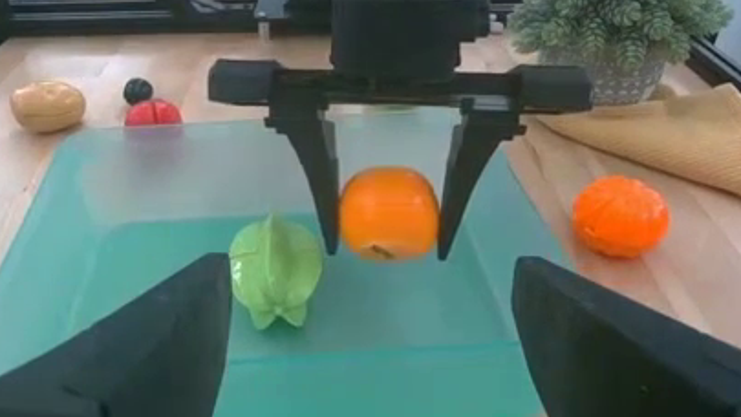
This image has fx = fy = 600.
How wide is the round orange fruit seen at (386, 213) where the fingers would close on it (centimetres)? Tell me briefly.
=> The round orange fruit seen at (386, 213) has a width of 4.9 cm.
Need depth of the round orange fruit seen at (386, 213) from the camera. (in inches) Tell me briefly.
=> The round orange fruit seen at (386, 213) is at a depth of 11.5 in.
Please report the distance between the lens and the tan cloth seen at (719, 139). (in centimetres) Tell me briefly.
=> The tan cloth seen at (719, 139) appears at a camera distance of 40.8 cm.
